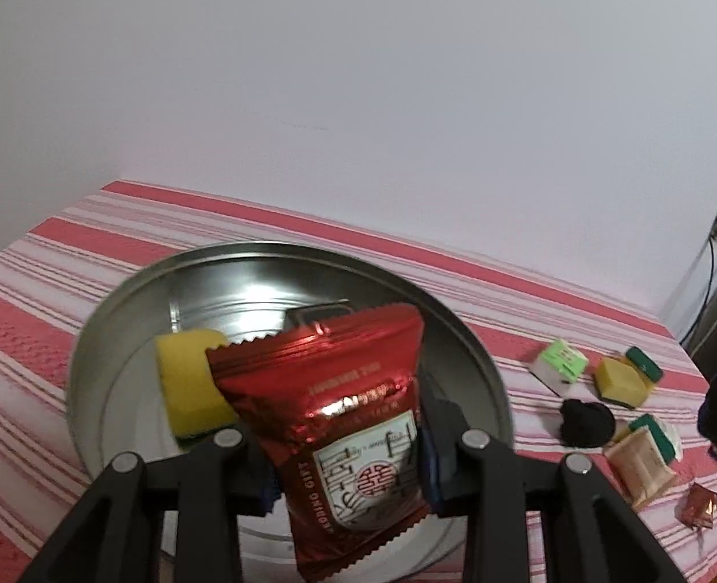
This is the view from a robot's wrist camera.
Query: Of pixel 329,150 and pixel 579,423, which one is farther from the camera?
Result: The more distant is pixel 329,150.
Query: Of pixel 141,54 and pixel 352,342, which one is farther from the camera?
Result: The more distant is pixel 141,54.
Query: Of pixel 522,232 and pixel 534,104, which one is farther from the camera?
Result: The more distant is pixel 522,232.
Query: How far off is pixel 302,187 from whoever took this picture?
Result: Looks like 0.542m.
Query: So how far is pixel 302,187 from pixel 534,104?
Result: Looks like 0.402m.
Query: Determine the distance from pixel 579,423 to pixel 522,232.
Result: I'd say 0.409m.
